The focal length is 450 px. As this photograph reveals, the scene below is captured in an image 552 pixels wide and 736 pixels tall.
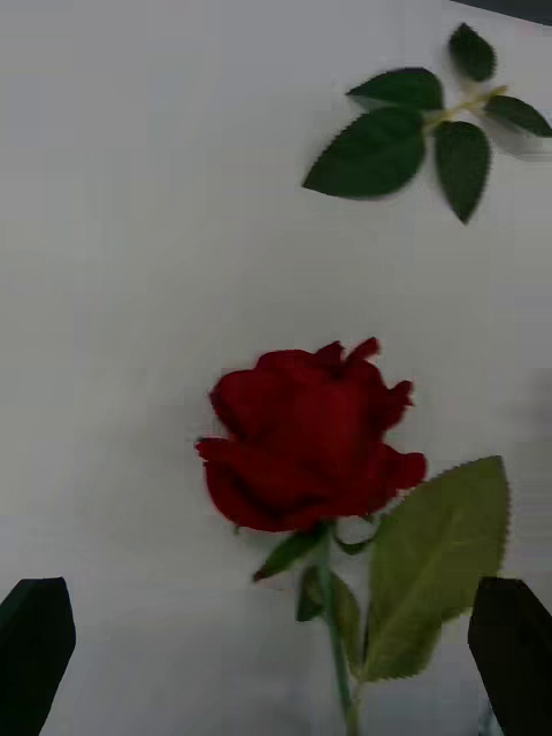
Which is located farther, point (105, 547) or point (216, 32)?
point (216, 32)

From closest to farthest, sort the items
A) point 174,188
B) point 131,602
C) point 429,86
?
point 131,602, point 174,188, point 429,86

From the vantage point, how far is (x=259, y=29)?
239 millimetres

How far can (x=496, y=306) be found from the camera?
0.820 ft

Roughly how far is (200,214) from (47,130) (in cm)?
7.8

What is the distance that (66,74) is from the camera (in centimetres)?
21.1

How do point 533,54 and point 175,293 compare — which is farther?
point 533,54

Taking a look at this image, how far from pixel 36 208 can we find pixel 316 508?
175mm

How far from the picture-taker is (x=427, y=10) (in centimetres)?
26.9

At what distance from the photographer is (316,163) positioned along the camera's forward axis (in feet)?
0.755

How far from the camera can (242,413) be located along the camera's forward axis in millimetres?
157

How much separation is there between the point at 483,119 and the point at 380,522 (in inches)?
9.41

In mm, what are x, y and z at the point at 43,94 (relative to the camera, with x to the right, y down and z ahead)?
(-107, -127, 206)

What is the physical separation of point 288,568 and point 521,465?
0.137 m

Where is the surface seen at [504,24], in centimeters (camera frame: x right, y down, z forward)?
(14.6, -21.8, 28.2)

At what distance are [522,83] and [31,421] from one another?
0.338 metres

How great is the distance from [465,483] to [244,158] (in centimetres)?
18.2

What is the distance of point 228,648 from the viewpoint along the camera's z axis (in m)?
0.191

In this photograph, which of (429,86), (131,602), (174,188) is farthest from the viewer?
(429,86)

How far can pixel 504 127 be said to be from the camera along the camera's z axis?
267mm

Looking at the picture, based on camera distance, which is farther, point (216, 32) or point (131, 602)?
point (216, 32)

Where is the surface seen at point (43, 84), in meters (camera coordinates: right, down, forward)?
(-0.107, -0.132, 0.207)

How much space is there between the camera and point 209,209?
0.218 meters
